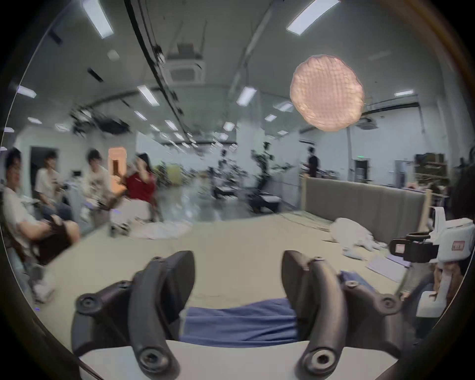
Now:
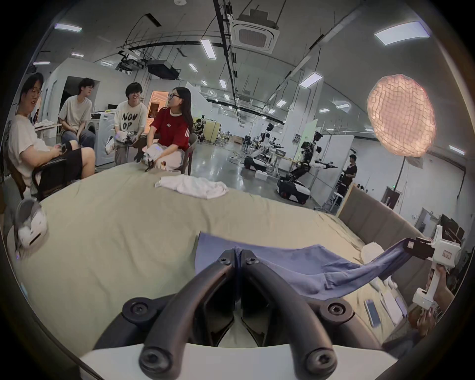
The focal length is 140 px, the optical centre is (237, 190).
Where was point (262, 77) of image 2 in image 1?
[205, 108]
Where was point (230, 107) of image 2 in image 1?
[185, 144]
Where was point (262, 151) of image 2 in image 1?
[226, 177]
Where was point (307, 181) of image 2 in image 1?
[273, 189]
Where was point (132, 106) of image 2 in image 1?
[95, 172]
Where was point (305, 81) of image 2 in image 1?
[241, 97]
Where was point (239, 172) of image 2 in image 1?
[211, 204]
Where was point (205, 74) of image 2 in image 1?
[153, 119]
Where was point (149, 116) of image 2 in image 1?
[112, 174]
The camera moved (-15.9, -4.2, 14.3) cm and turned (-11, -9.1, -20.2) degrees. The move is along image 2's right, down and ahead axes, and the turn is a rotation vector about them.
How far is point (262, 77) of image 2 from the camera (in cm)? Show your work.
In image 1: (205, 108)
Lens distortion: too large to triangulate
Depth by eye ≈ 557.9 cm
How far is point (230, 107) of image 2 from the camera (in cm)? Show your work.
In image 1: (185, 144)
Lens distortion: too large to triangulate
Depth by eye ≈ 679.0 cm
